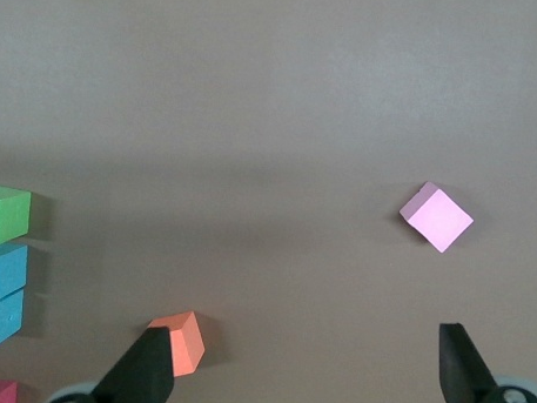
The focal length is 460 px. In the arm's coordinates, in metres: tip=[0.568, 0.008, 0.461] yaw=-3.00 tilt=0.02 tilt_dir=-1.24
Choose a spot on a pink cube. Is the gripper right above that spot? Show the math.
Pink cube: pixel (431, 213)
Spot straight below the gripper: (326, 176)
Gap right in the picture ≈ 0.132 m
Gap up in the picture ≈ -0.042 m
Picture right, in the arm's axes = (cos(yaw), sin(yaw)) = (cos(-3.00), sin(-3.00)) = (-0.990, -0.141)
Picture up, in the arm's axes = (-sin(yaw), cos(yaw)) = (0.141, -0.990)
Move = gap right × picture right + gap up × picture up = 0.132 × (-0.990, -0.141) + (-0.042) × (0.141, -0.990) = (-0.137, 0.023) m
Target = tip + move = (0.568, 0.008) + (-0.137, 0.023) = (0.431, 0.031) m
Length of the move = √((-0.137)² + 0.023²) = 0.139 m
Lined up (within 0.02 m)? 0.139 ≥ 0.02, so no
